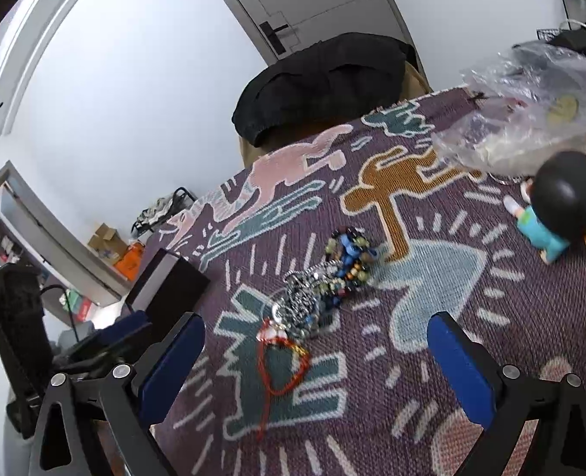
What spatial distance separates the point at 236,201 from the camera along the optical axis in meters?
0.503

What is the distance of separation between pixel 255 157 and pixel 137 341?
594 millimetres

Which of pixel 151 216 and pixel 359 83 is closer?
pixel 359 83

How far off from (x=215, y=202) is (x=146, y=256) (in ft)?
0.775

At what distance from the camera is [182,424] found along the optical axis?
8.80 inches

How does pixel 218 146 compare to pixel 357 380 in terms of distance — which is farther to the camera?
pixel 218 146

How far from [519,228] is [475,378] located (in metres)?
0.182

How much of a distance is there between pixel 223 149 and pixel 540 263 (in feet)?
6.145

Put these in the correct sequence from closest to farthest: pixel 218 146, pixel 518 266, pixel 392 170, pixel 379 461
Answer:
pixel 379 461, pixel 518 266, pixel 392 170, pixel 218 146

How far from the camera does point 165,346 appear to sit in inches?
3.22

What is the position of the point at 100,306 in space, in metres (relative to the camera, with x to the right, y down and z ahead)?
(-2.596, 0.903, 2.784)

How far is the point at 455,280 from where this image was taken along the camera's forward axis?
18.4cm

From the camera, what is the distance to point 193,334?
98 mm

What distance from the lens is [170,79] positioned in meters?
1.382

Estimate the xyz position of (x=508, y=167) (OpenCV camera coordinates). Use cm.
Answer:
(18.8, -6.3, 17.1)

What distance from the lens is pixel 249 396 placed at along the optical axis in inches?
8.42

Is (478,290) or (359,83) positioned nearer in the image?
(478,290)

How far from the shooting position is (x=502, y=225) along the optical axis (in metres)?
0.185

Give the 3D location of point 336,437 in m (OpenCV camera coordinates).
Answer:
(0.028, 0.145, 0.151)

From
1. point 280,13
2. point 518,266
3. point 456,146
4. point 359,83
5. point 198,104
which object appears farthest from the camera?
point 198,104

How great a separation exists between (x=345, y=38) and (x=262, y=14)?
1045 mm

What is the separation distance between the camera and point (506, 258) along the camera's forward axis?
6.51 inches

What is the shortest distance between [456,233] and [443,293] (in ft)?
0.209
